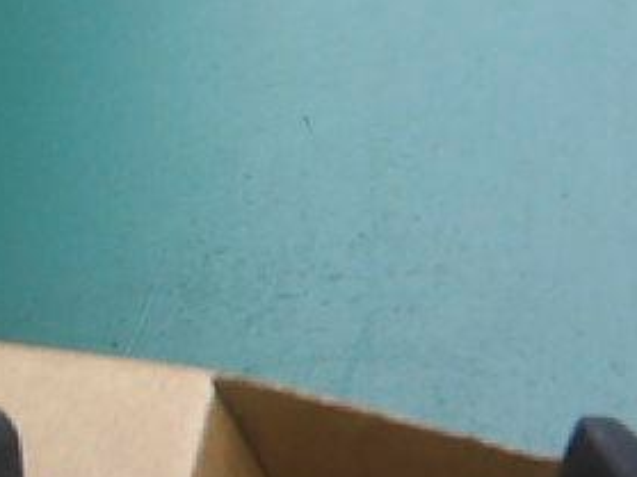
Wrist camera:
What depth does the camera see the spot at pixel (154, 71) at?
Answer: It's about 46.9 centimeters away.
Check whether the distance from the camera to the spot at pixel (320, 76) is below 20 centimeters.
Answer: nope
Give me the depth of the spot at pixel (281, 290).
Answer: It's about 42.8 centimeters away.
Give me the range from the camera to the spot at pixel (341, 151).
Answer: That's 44.9 centimeters.
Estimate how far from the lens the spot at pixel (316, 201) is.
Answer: Its depth is about 44.1 centimeters.
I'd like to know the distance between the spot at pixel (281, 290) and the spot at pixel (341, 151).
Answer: Close to 6.3 centimeters.
